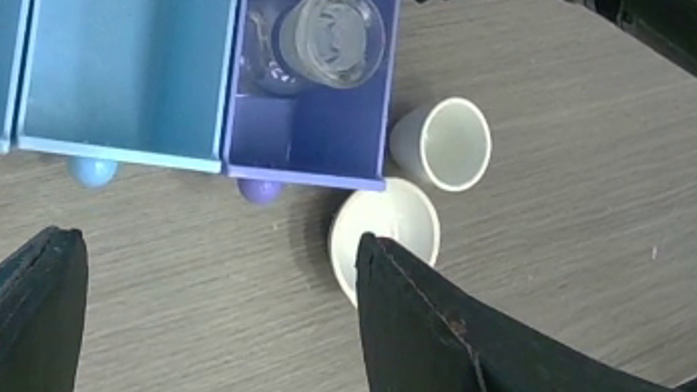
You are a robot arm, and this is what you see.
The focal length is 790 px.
How far from the camera would you say the small white round dish seen at (402, 214) is? A rough figure will do.
400 mm
Which side would I find the small white round dish seen at (402, 214) on relative to my fingers, left or right?
right
